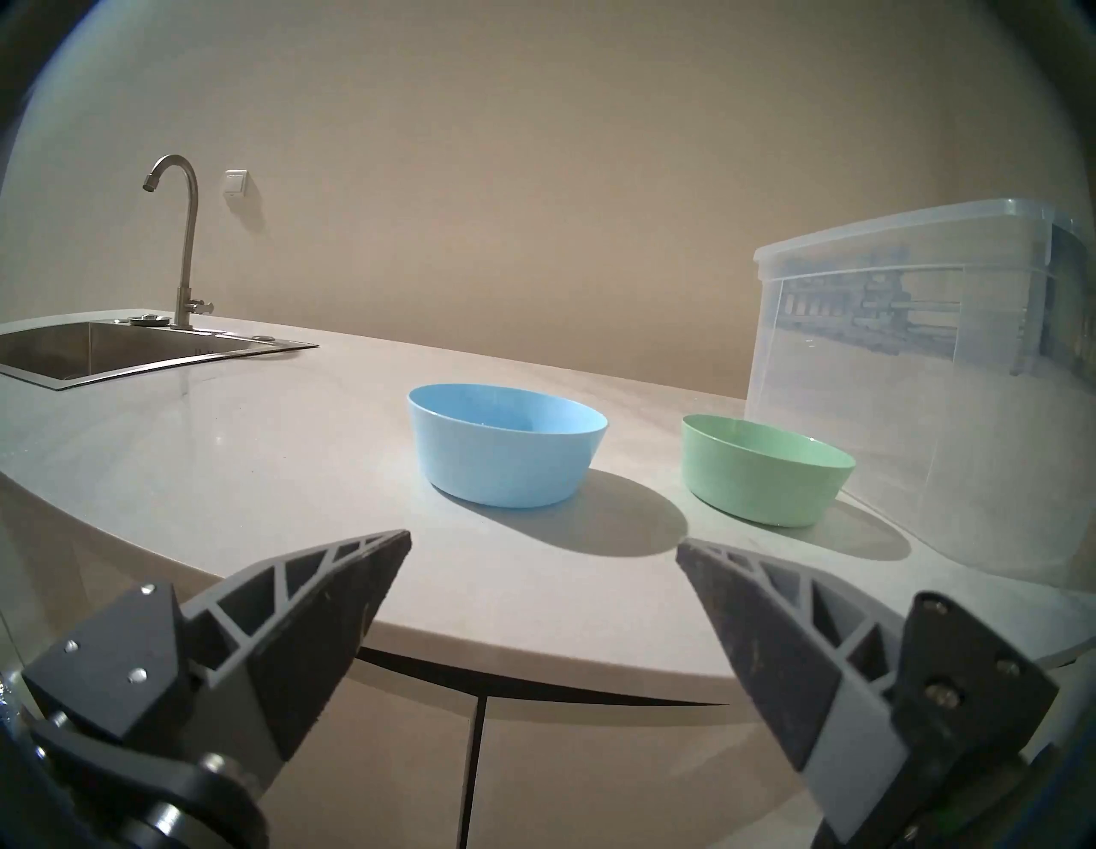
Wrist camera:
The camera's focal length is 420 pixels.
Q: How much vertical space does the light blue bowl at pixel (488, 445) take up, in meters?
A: 0.047
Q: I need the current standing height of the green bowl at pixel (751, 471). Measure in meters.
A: 0.047
